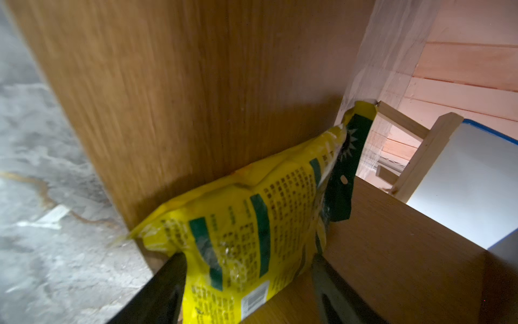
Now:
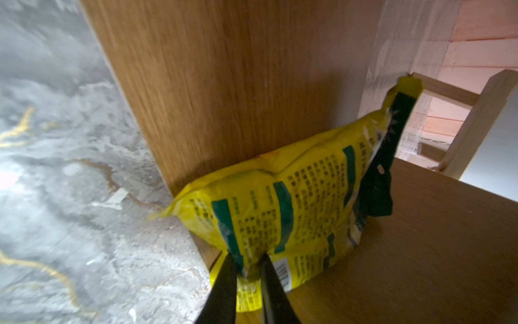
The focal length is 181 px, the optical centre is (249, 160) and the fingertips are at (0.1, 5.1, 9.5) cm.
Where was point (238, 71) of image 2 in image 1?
[213, 90]
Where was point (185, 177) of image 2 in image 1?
[142, 201]
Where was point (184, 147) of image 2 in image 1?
[143, 170]
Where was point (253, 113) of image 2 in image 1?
[225, 135]
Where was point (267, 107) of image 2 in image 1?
[241, 130]
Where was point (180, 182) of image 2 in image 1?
[135, 207]
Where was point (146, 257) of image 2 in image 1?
[89, 278]
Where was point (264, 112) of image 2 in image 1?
[238, 135]
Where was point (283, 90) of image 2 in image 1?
[261, 111]
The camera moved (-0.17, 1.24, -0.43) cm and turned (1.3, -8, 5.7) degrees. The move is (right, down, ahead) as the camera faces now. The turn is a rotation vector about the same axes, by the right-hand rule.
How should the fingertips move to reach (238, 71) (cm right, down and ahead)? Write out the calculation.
Match in image 1: (213, 90)
Lens distortion: small
With the camera's turn undone = (213, 90) rotated by (-1.3, 8, -5.7) degrees = (233, 99)
Disparity in y = 99 - 71 = 28 px
Pixels from centre = 99 - 160 = -61 px
Depth = (focal length * move down - pixels from centre * move ahead) / disparity = (181 * 1.24 - (-61) * (-0.43)) / 28 = (224.44 - 26.23) / 28 = 198.21 / 28 = 7.1 cm
Right of the camera ≈ -0.4 cm
Down from the camera ≈ -3.2 cm
Offset = (right, down, depth) - fingertips = (-0.4, -3.2, 7.1) - (0.1, 5.1, 9.5) = (-0.5, -8.3, -2.4) cm
Between the fingers? no
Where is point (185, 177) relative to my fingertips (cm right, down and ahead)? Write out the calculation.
Match in image 1: (142, 201)
Lens distortion: small
With the camera's turn undone = (142, 201) rotated by (-1.3, 8, -5.7) degrees = (178, 211)
Disparity in y = 211 - 177 = 34 px
Pixels from centre = 211 - 160 = 51 px
Depth = (focal length * move down - pixels from centre * move ahead) / disparity = (181 * 1.24 - 51 * (-0.43)) / 34 = (224.44 - (-21.93)) / 34 = 246.37 / 34 = 7.2 cm
Right of the camera = (x - centre x) * depth / focal length = (185 - 249) * 7.2 / 181 = -2.5 cm
Down from the camera = (y - centre y) * depth / focal length = (177 - 160) * 7.2 / 181 = 0.7 cm
Offset = (right, down, depth) - fingertips = (-2.5, 0.7, 7.2) - (0.1, 5.1, 9.5) = (-2.6, -4.4, -2.3) cm
Between the fingers? no
